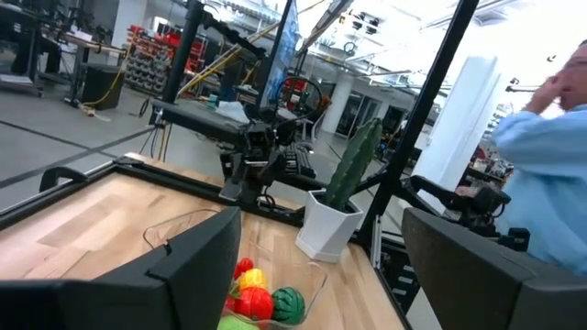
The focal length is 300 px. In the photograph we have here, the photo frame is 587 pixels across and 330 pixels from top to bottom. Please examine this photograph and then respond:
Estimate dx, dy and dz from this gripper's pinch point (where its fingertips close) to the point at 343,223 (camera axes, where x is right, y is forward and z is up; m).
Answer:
(0.082, 0.465, -0.088)

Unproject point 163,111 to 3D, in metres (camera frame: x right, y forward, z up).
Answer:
(-0.525, 1.173, 0.224)

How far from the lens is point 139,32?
4083 millimetres

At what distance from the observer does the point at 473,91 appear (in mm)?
3575

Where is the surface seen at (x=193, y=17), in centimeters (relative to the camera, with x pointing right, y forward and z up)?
(-36.9, 106.7, 54.3)

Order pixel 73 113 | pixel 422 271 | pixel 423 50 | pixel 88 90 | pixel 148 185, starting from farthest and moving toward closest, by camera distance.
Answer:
pixel 423 50 > pixel 88 90 > pixel 73 113 > pixel 148 185 > pixel 422 271

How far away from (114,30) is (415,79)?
14.452 feet

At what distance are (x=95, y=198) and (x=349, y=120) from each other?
14.430ft

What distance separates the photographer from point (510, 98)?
4112 millimetres

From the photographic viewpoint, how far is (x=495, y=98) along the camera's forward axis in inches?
142.99

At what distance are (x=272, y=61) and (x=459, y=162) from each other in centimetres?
352.5

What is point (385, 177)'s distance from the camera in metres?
0.761

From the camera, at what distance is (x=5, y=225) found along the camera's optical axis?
1.361 feet

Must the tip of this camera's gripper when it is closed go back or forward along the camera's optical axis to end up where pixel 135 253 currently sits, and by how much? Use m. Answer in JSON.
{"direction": "forward", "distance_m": 0.341}

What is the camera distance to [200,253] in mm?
71

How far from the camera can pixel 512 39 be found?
3783 millimetres

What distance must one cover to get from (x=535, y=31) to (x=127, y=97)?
18.026ft

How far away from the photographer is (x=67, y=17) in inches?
139.99

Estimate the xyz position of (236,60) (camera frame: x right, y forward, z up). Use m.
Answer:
(-0.289, 1.431, 0.517)

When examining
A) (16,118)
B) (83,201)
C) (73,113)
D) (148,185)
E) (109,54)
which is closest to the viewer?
(83,201)

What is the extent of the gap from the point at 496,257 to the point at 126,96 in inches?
197.01

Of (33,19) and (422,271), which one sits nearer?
(422,271)

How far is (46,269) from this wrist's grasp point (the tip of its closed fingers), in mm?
441

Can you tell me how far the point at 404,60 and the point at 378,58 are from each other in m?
0.398

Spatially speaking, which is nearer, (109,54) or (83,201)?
(83,201)

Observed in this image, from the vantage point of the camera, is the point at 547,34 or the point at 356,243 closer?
the point at 356,243

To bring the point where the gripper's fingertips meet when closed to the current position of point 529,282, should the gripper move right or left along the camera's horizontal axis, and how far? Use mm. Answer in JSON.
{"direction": "right", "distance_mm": 35}
